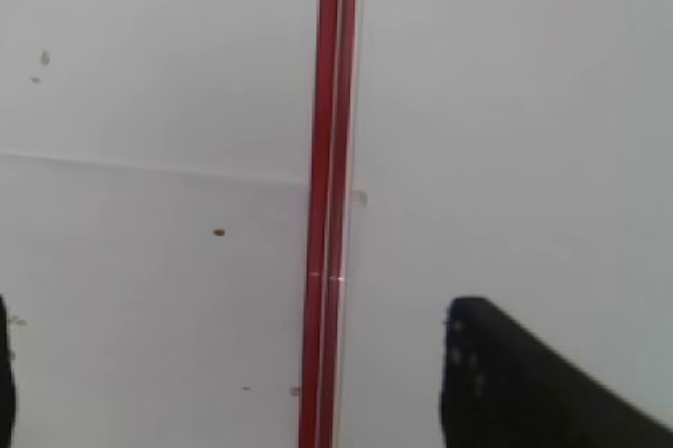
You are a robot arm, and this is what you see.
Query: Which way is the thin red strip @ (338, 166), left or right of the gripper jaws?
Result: Right for the thin red strip @ (338, 166).
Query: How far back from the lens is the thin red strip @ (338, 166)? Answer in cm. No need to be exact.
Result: Roughly 23 cm from the viewpoint.
